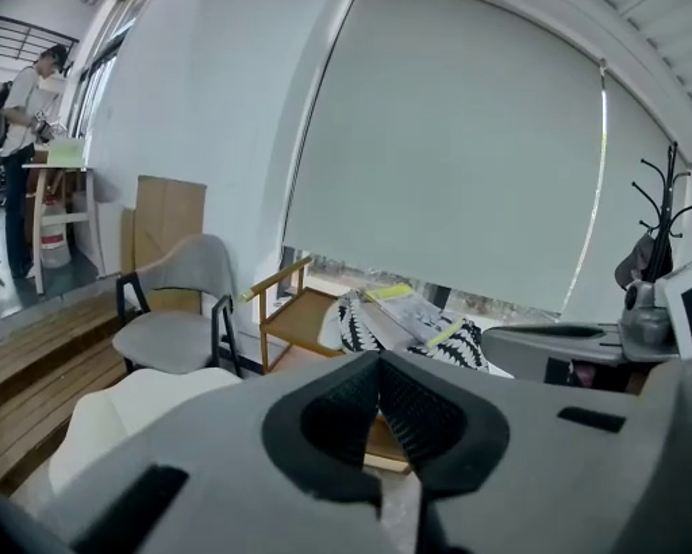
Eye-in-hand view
In camera coordinates, the spot at pixel x=341, y=307 has a depth of 65.0 centimetres.
Seen from the camera, the spot at pixel x=416, y=137 lies at a depth of 77.0 centimetres.
The depth at the spot at pixel x=429, y=269 is 95.4 centimetres.
